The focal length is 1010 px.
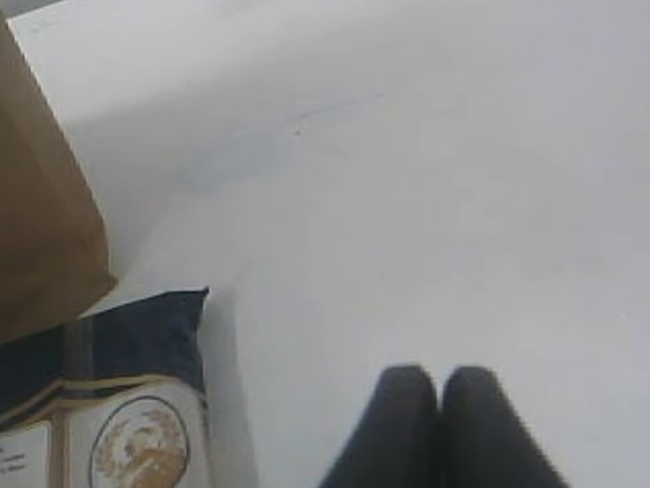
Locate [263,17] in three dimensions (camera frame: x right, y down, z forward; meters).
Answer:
(-0.036, -0.131, 0.582)

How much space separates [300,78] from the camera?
0.514 metres

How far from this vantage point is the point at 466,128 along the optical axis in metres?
0.439

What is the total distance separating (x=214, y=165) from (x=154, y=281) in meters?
0.076

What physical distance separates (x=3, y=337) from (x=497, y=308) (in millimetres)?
195

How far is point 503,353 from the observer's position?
1.107ft

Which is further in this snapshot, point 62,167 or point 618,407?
point 62,167

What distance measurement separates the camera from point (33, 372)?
361 millimetres

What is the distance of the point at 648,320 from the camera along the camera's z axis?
328mm

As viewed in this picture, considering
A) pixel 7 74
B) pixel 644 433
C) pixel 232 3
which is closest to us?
pixel 644 433

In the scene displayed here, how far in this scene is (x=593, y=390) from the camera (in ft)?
1.032

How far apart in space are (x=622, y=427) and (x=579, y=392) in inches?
0.73

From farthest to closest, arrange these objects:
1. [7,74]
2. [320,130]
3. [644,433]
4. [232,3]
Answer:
[232,3] > [320,130] > [7,74] > [644,433]

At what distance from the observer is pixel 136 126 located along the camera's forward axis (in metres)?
0.527

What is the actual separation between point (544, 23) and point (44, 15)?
0.351 m

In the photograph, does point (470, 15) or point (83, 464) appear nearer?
point (83, 464)

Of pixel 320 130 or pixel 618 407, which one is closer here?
pixel 618 407

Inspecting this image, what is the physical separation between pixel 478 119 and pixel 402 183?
0.050 metres

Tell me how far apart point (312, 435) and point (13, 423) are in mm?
96

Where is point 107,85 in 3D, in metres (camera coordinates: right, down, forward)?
(-0.121, -0.089, 0.574)

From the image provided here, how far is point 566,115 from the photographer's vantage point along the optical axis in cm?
42.3

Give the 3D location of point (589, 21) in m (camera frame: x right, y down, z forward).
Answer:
(0.128, -0.107, 0.474)

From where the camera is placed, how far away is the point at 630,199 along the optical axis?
37.3 centimetres
